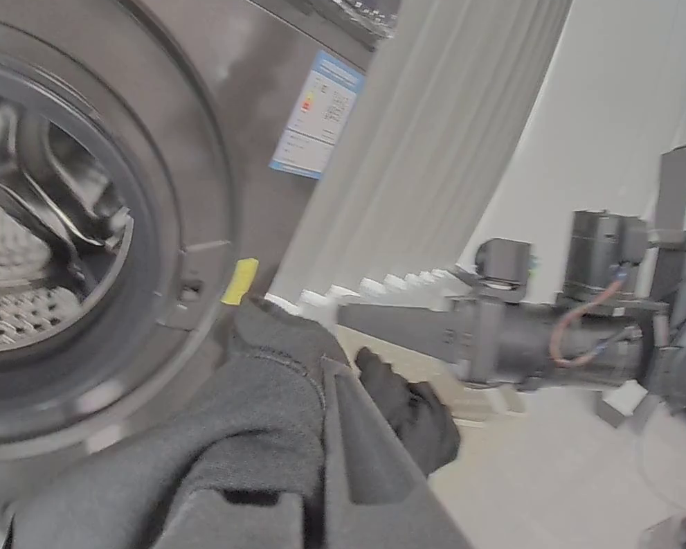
Could you tell me how far apart the spot at (154, 250) and the spot at (565, 301) really are? (in metres) Leave out the unit.

0.310

distance the spot at (557, 459) and the spot at (87, 265)
(in metres) Leave out the unit.

1.498

How far back from the lens is the spot at (154, 250)? (in metres) Leave out the unit.

0.271

i need the depth for the spot at (2, 3)
(in metres) Leave out the unit.

0.102

camera to the spot at (565, 301) distance pls
(in metres) Leave out the unit.

0.234

distance from camera to the spot at (60, 3)? (in metres) Leave out the unit.

0.122

